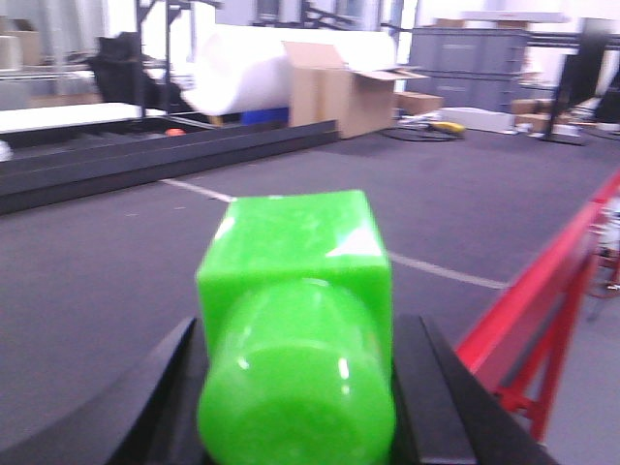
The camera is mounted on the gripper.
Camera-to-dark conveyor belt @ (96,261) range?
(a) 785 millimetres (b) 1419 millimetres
a

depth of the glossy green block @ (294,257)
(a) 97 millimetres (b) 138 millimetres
a

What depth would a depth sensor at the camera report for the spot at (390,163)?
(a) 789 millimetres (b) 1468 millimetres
b

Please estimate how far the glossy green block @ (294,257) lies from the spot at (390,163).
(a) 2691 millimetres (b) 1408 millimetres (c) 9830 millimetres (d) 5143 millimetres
b

